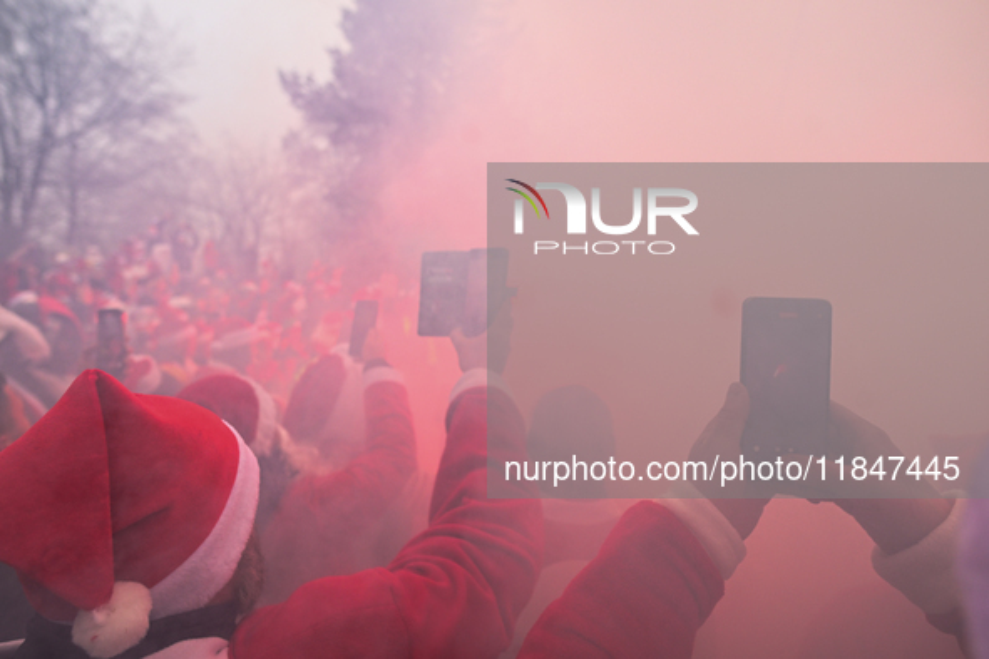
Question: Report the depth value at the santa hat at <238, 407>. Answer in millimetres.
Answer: 1182 millimetres from the camera.

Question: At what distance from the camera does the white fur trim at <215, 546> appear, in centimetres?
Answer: Approximately 87.4 centimetres.

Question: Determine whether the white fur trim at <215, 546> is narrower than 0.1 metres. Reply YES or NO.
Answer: YES

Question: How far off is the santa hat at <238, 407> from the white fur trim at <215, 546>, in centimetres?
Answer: Estimated: 36.3 centimetres.

